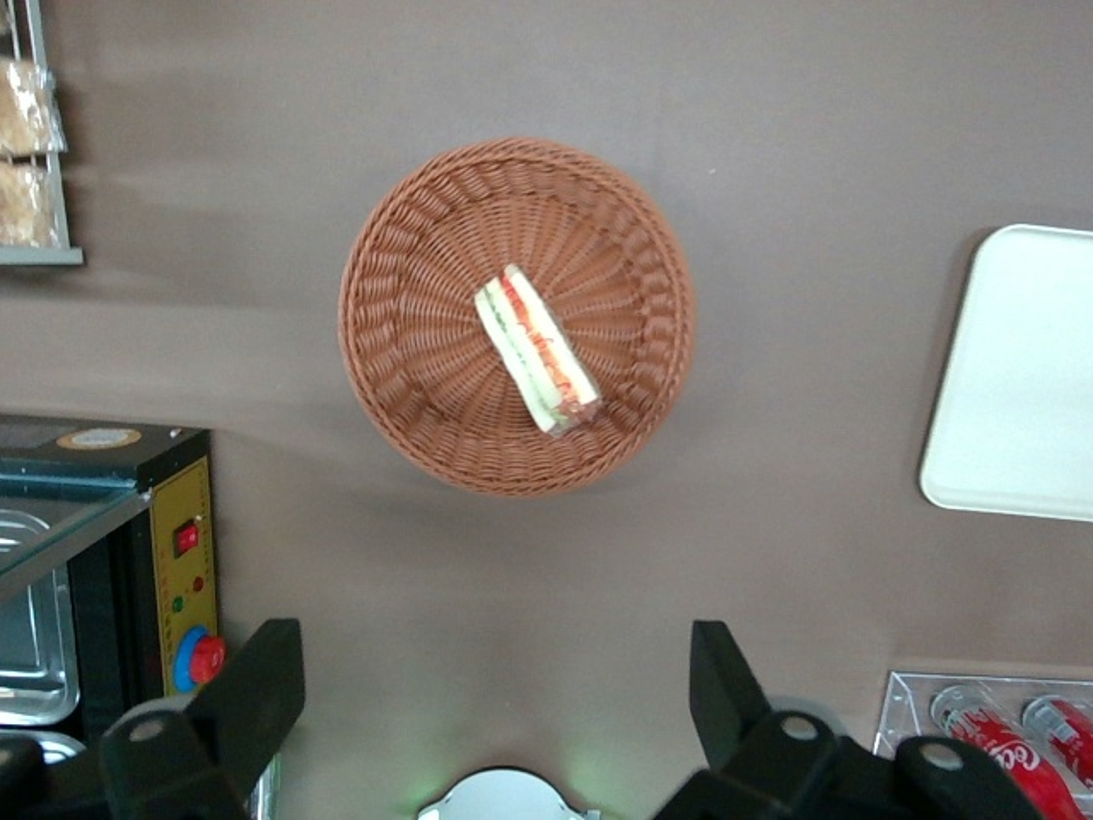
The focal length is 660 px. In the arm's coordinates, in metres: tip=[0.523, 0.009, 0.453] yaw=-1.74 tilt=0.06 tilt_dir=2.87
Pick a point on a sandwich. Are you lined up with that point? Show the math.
Sandwich: at (533, 351)
Going straight down, the gripper lands at: (535, 385)
Offset right in the image ≈ -0.002 m
Offset up in the image ≈ 0.024 m
Image right, in the arm's axes = (cos(yaw), sin(yaw)) = (cos(-1.74), sin(-1.74)) = (-0.168, -0.986)
Image up, in the arm's axes = (-sin(yaw), cos(yaw)) = (0.986, -0.168)
Move = offset right * image right + offset up * image up = -0.002 * (-0.168, -0.986) + 0.024 * (0.986, -0.168) = (0.024, -0.002) m
Target = tip + move = (0.523, 0.009) + (0.024, -0.002) = (0.547, 0.007) m
Length of the move = sqrt(0.024^2 + (-0.002)^2) = 0.024 m
Lined up (within 0.02 m)? 0.024 >= 0.02, so no
